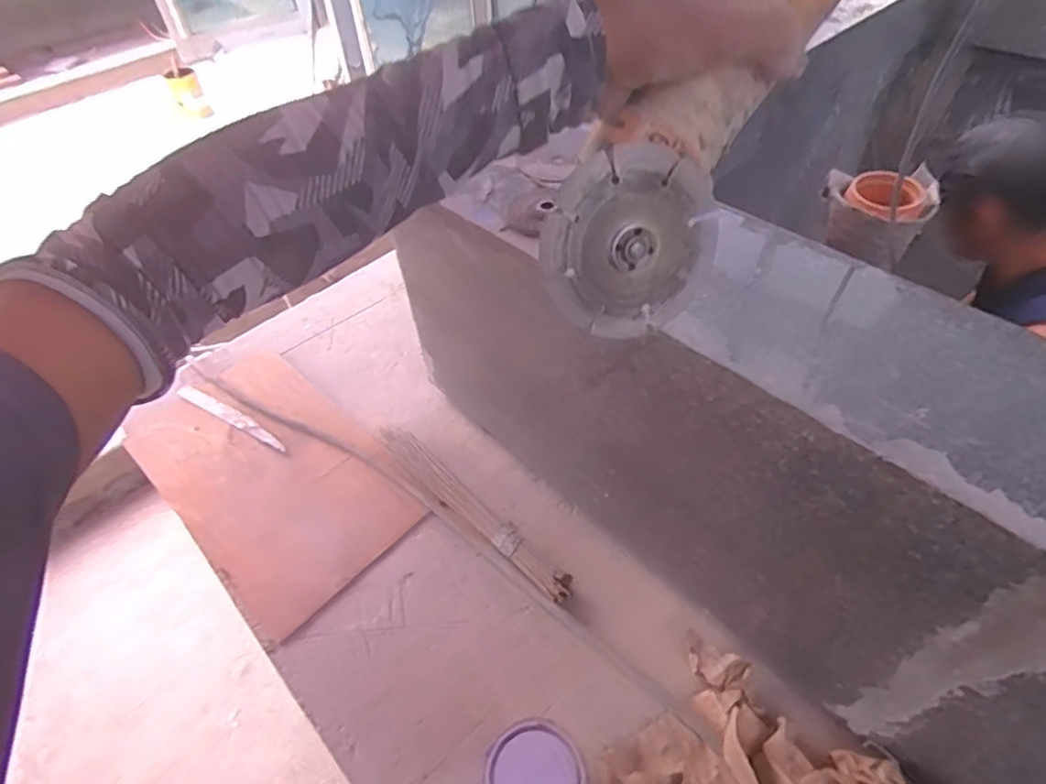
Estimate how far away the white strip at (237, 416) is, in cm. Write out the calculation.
Edges: (179, 389), (286, 448)
True size ~ 21.2 cm
Size in the image = sqrt((286 - 179)**2 + (448 - 389)**2) = 122 px
Focal length ~ 580 px
Distance from the camera = focal length * true size / size in the image = 580 * 21.2 / 122 = 100.8 cm
